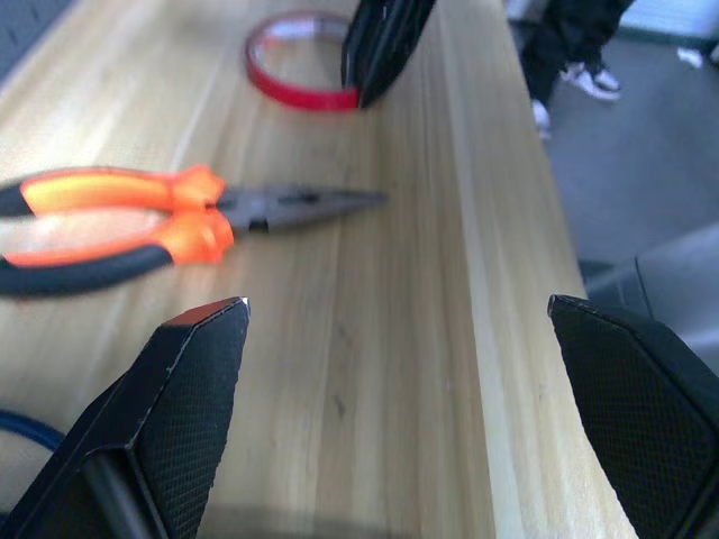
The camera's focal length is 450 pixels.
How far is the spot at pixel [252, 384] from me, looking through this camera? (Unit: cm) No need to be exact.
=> about 15 centimeters
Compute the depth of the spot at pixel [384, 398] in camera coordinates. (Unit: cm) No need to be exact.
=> about 15 centimeters
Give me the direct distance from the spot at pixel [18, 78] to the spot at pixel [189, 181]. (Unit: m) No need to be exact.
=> about 0.13 meters
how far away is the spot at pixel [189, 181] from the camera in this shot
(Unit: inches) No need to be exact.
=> about 7 inches
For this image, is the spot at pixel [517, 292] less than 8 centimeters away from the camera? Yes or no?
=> no
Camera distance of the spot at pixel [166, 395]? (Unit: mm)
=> about 65 millimeters
